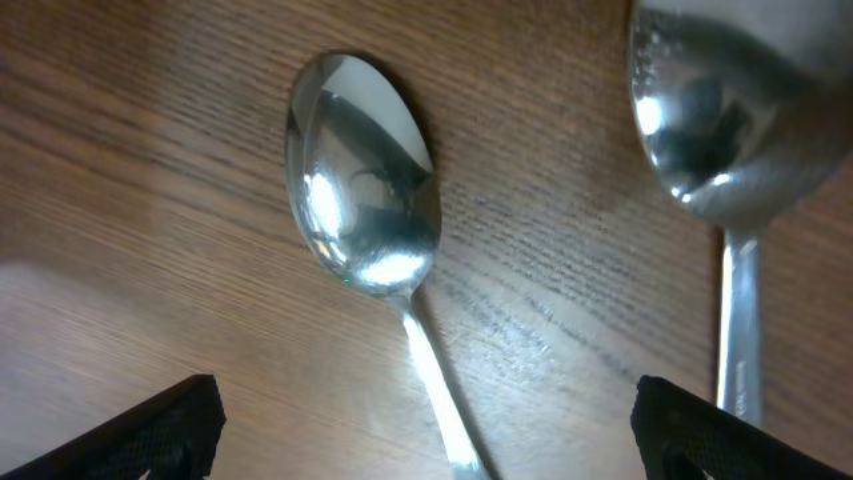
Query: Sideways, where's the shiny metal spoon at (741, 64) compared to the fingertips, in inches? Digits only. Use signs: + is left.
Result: -2.8
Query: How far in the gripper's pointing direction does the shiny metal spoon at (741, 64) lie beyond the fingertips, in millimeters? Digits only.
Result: 32
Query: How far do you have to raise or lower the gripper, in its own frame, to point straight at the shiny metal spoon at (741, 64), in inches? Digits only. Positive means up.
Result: 2.6
